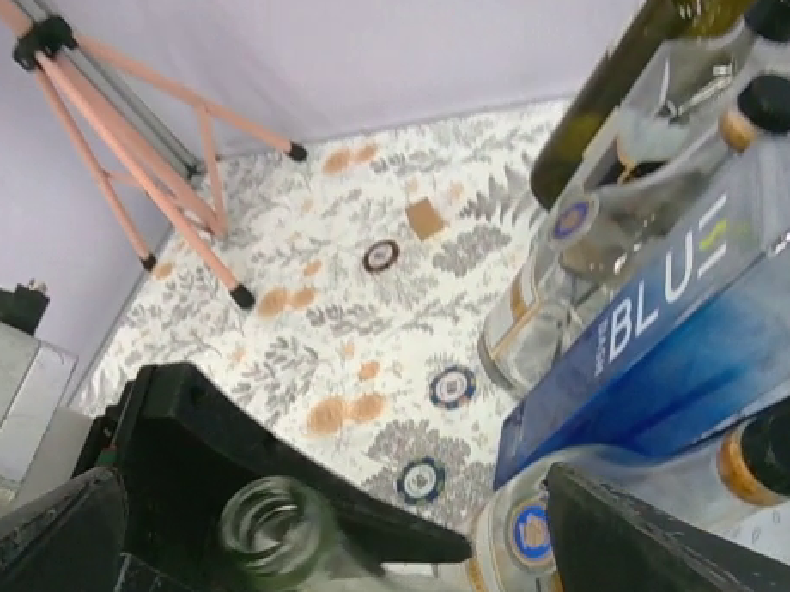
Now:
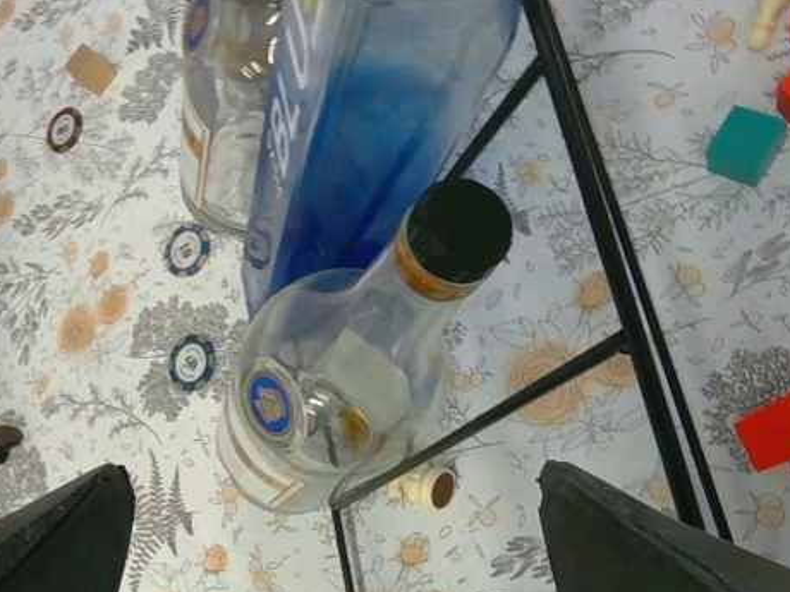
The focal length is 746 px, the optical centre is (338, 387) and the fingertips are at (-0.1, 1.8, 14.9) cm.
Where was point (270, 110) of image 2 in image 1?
[616, 305]
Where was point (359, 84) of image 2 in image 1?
[723, 314]
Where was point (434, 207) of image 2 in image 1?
[776, 426]
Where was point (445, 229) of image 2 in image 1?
[782, 445]
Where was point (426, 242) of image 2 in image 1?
[762, 450]
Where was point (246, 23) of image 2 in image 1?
[614, 235]
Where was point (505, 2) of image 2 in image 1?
out of view
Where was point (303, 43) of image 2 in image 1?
[686, 269]
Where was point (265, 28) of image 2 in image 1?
[628, 243]
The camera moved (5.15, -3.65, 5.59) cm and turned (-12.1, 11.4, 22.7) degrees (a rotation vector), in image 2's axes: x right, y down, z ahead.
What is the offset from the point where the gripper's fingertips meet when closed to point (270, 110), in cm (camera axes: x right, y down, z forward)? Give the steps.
Match in image 1: (616, 305)
Lens distortion: small
With the camera's turn undone = (616, 305) rotated by (12.1, -11.4, -22.7) degrees = (387, 75)
Shift in x = 387 - 270 = 117 px
Pixels from centre = 387 - 338 = 49 px
Depth = (focal length · move right - pixels from centre · move ahead) / shift = (746 · 5.15 - 49 · 5.59) / 117 = (3841.9 - 273.91) / 117 = 3567.99 / 117 = 30.5 cm
Right of the camera = (x - centre x) · depth / focal length = (270 - 338) · 30.5 / 746 = -2.8 cm
Down from the camera = (y - centre y) · depth / focal length = (110 - 387) · 30.5 / 746 = -11.3 cm
From the fingertips = (right, down, depth) - fingertips = (-2.8, -11.3, 30.5) - (-0.1, 1.8, 14.9) = (-2.7, -13.1, 15.6) cm
If I closed now, would that point be between the fingertips? no
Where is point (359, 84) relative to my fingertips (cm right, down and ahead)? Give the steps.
Match in image 1: (723, 314)
Lens distortion: small
With the camera's turn undone = (723, 314) rotated by (12.1, -11.4, -22.7) degrees = (485, 49)
Shift in x = 485 - 359 = 126 px
Pixels from centre = 485 - 338 = 147 px
Depth = (focal length · move right - pixels from centre · move ahead) / shift = (746 · 5.15 - 147 · 5.59) / 126 = (3841.9 - 821.73) / 126 = 3020.17 / 126 = 24.0 cm
Right of the camera = (x - centre x) · depth / focal length = (359 - 338) · 24.0 / 746 = 0.7 cm
Down from the camera = (y - centre y) · depth / focal length = (84 - 387) · 24.0 / 746 = -9.7 cm
From the fingertips = (right, down, depth) - fingertips = (0.7, -9.7, 24.0) - (-0.1, 1.8, 14.9) = (0.8, -11.5, 9.1) cm
If I closed now, would that point be between the fingertips? no
